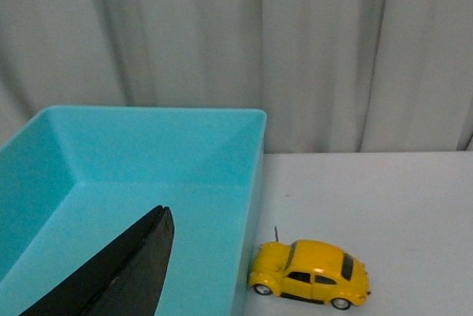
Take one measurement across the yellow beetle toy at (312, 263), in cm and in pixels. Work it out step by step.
Physical span ≈ 5.2 cm
Edges: (306, 301), (317, 241)
Apparent span = √((317 − 306)² + (301 − 241)²) = 61 px
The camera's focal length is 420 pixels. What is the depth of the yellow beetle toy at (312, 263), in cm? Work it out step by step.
Depth = focal length × physical span / apparent span = 420 × 5.2 / 61 = 35.8 cm
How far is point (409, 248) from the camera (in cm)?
42.8
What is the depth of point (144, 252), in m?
0.084
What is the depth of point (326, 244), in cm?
37.3
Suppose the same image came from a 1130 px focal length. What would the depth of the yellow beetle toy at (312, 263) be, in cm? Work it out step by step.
Depth = focal length × physical span / apparent span = 1130 × 5.2 / 61 = 96.3 cm
